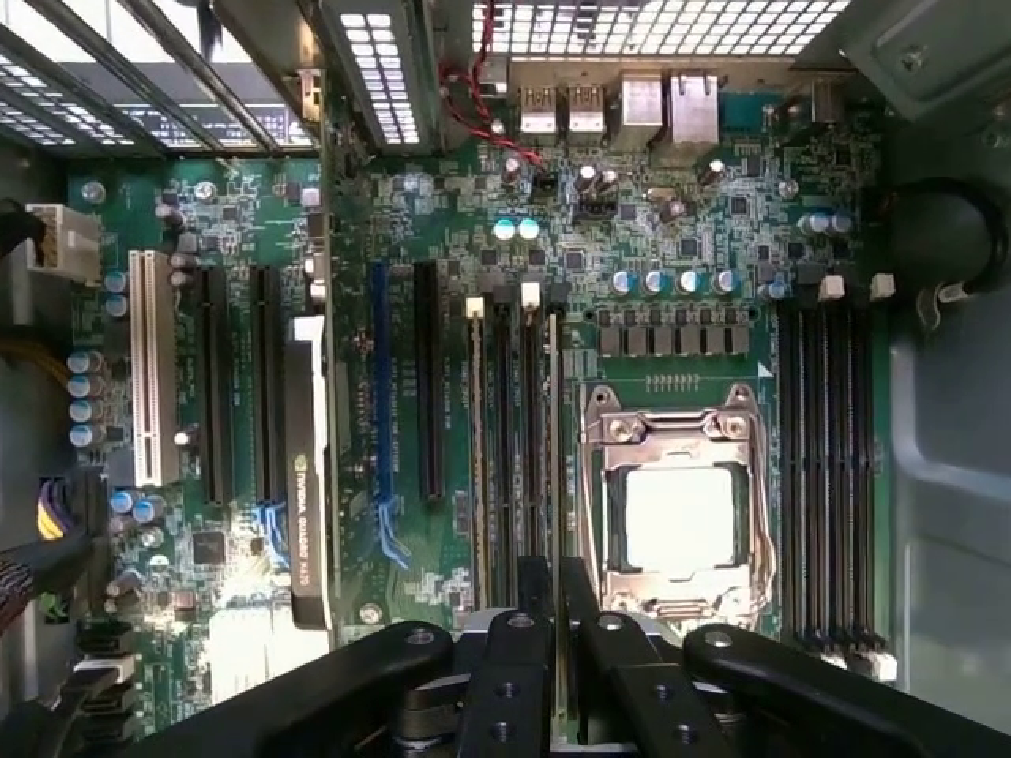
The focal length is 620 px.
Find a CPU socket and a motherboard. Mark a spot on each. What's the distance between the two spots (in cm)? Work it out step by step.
CPU socket: at (686, 545), depth ~ 24.2 cm
Motherboard: at (405, 378), depth ~ 24.1 cm
Gap in the image plane ~ 12.7 cm
Depth gap = 24.2 - 24.1 = 0.1 cm
Distance = sqrt(gap in the image plane**2 + depth gap**2) = sqrt(12.7**2 + 0.1**2) = 12.7 cm
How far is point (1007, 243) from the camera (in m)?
0.197
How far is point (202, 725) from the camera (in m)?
0.077
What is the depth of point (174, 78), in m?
0.176
